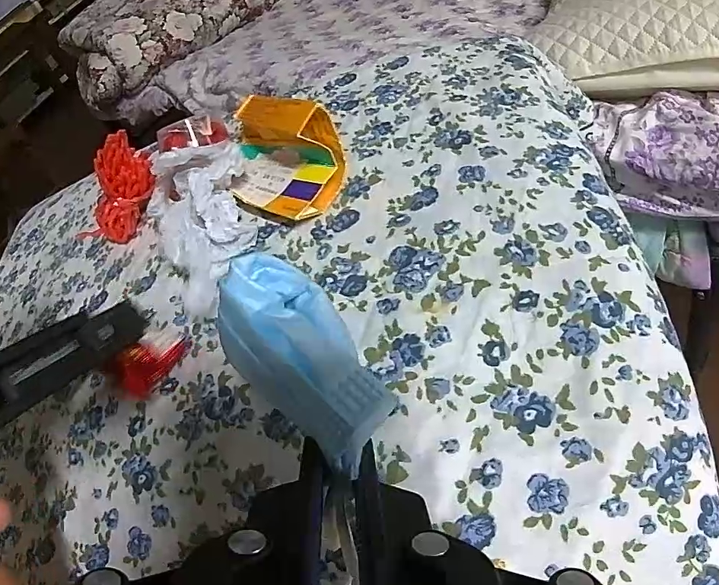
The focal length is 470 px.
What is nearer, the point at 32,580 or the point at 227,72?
the point at 32,580

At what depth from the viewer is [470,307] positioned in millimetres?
187

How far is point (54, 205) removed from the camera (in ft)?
1.223

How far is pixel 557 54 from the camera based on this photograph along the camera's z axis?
1.362 feet

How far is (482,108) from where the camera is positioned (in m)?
0.264

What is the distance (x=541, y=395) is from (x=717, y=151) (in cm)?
31.8

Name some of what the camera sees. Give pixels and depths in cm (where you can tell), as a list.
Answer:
- packet (151, 361): 20.3 cm
- blue face mask (291, 334): 11.2 cm
- white quilted pillow (679, 7)

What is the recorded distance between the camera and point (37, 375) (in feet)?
0.373

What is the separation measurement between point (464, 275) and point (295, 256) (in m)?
0.086

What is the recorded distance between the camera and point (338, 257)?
226 millimetres

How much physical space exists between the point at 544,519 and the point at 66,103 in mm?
3201

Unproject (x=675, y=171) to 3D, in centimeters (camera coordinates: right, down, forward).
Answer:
(27.7, -11.2, 33.5)

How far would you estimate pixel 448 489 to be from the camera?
0.148 metres

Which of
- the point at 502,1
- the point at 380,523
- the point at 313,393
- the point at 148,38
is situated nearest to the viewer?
the point at 380,523

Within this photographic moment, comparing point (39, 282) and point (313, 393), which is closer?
point (313, 393)

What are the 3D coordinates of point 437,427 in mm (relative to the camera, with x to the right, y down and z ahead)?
(28, 48, 162)

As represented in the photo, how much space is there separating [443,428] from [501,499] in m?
0.034

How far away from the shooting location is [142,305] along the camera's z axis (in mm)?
250
